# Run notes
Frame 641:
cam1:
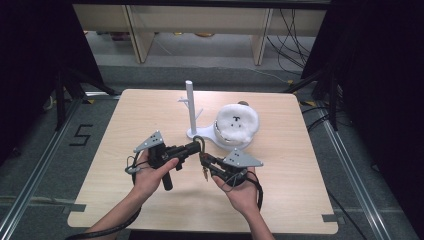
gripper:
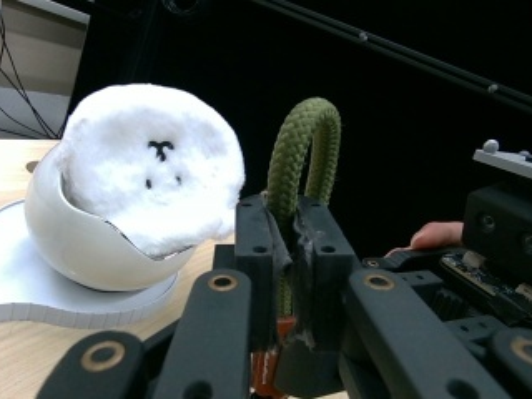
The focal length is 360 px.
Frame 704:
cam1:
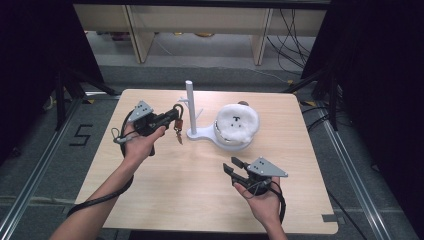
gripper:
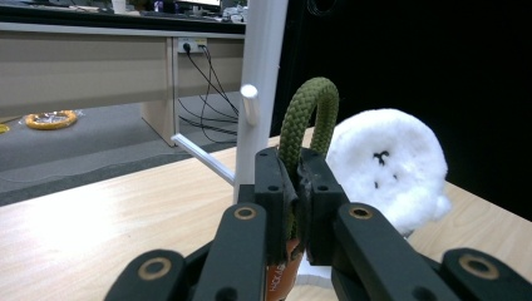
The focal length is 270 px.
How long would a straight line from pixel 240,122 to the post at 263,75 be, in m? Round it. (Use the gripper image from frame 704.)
0.03 m
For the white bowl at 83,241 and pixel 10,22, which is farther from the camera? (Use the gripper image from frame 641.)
Pixel 10,22
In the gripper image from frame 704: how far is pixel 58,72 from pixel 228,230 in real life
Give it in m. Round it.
1.39 m
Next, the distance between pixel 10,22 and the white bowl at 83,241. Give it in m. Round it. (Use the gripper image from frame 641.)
1.43 m
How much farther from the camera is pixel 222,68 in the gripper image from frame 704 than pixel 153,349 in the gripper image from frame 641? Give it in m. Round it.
1.50 m
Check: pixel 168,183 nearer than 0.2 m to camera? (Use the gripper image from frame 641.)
No
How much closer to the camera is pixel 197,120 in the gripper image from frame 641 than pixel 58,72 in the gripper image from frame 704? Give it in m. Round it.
0.83 m
